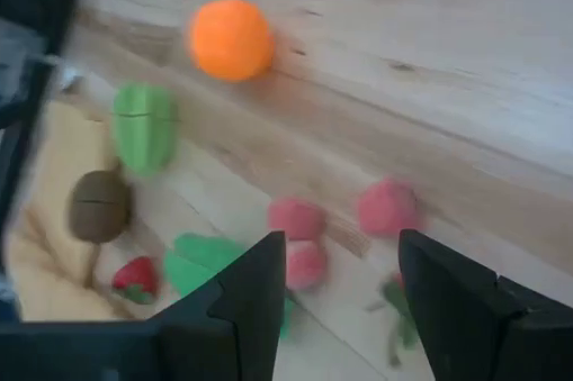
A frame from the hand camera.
Of the red strawberry seen at [135, 281] and the green vegetable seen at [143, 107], the smaller one in real life is the red strawberry.
Horizontal centring requires the red strawberry seen at [135, 281] to move toward the right.
Toward the green vegetable, the red strawberry seen at [135, 281] must move in the image in this vertical direction: up.
Centring the green vegetable horizontally in the photo means moving it to the right.
